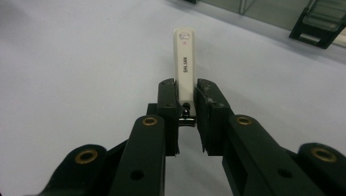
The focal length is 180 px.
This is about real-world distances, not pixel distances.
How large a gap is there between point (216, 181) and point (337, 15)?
12.8 cm

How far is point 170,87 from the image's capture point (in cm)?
9.8

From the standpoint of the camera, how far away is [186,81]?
4.06 inches

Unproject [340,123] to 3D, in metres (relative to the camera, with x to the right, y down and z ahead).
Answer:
(0.104, 0.016, 0.109)

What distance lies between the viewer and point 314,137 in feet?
0.355

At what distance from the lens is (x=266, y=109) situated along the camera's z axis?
121 millimetres

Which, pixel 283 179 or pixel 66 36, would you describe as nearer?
pixel 283 179

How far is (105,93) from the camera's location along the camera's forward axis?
5.91 inches

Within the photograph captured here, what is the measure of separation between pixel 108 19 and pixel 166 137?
168 millimetres

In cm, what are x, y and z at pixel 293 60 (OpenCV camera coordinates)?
(9.2, -2.8, 13.4)

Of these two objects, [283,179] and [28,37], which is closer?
[283,179]

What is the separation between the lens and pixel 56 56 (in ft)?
0.597

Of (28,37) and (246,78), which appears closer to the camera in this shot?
(246,78)

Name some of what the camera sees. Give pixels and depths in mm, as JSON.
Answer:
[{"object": "small white nail clipper", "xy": [184, 61], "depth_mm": 103}]

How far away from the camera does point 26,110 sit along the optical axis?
0.516 feet

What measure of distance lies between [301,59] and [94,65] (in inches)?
6.87

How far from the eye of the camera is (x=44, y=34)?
20.2cm

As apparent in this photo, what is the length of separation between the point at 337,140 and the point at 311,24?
78 millimetres
